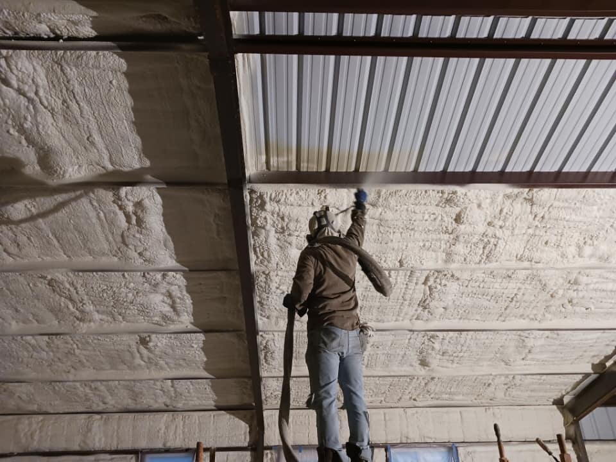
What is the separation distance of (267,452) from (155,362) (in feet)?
5.11

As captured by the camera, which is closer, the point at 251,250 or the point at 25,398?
the point at 251,250

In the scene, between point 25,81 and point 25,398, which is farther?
point 25,398

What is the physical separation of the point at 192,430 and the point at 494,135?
436cm

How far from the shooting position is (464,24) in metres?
2.71

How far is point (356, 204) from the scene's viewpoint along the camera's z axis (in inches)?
126

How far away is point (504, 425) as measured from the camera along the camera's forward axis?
594 centimetres

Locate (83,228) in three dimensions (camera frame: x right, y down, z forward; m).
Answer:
(-1.48, -0.01, 3.64)

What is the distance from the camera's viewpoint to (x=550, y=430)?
19.5 ft

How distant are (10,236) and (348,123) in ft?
7.73

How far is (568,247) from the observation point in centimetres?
396

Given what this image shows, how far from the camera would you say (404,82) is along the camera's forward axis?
118 inches

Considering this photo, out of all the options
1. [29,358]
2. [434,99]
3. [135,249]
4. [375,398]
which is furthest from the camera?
[375,398]

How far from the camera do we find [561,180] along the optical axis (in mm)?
3516

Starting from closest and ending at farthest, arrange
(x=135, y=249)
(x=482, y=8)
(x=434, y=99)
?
(x=482, y=8) → (x=434, y=99) → (x=135, y=249)

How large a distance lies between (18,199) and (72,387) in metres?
2.62

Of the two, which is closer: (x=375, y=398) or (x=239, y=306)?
(x=239, y=306)

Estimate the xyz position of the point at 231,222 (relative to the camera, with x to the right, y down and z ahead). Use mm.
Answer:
(-507, -54, 3688)

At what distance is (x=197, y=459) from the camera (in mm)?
4148

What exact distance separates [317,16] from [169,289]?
2388 mm

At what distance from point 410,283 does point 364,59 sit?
1922 mm

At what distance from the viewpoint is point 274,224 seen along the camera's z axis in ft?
12.0

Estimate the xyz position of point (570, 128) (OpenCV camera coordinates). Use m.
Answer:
(1.56, -0.61, 3.28)
